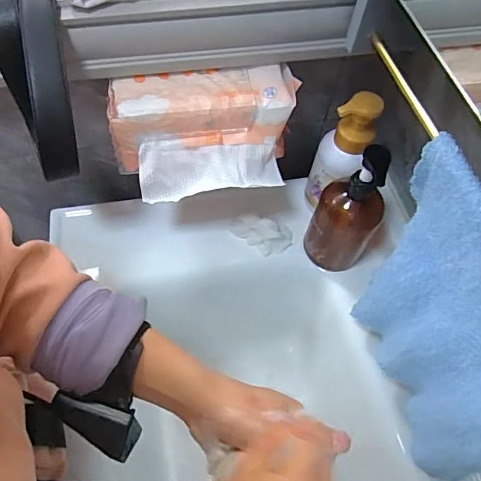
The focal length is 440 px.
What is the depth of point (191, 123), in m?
0.505
